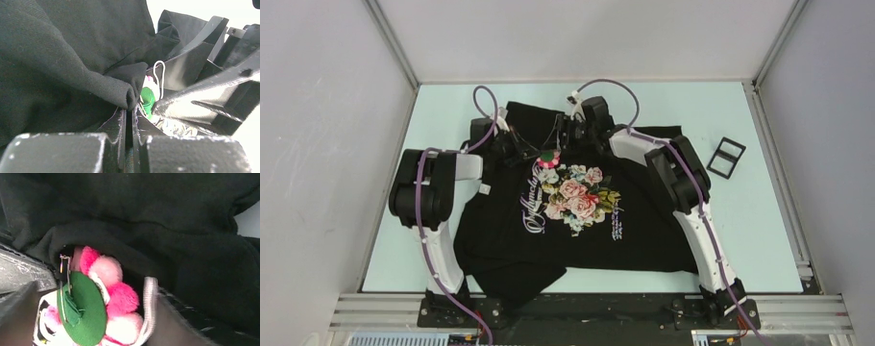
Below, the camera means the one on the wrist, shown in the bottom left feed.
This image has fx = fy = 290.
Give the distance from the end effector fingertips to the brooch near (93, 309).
1.2 centimetres.
